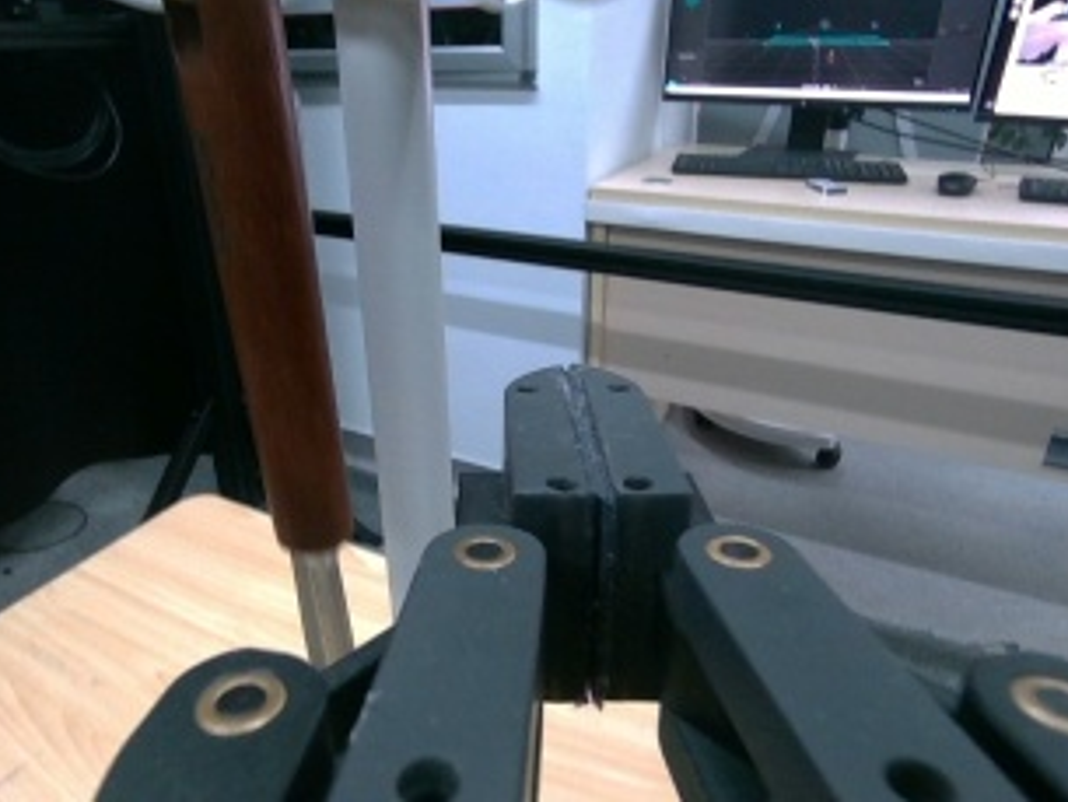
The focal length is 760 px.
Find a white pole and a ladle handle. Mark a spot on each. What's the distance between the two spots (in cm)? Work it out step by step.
White pole: at (397, 278), depth ≈ 16.8 cm
Ladle handle: at (260, 260), depth ≈ 13.6 cm
Gap in the image plane ≈ 2.0 cm
Depth gap = 16.8 - 13.6 = 3.2 cm
Straight-line distance = sqrt(gap in the image plane^2 + depth gap^2) = sqrt(2.0^2 + 3.2^2) = 3.8 cm
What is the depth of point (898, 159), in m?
1.58
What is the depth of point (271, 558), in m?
0.65
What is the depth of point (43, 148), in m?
1.36
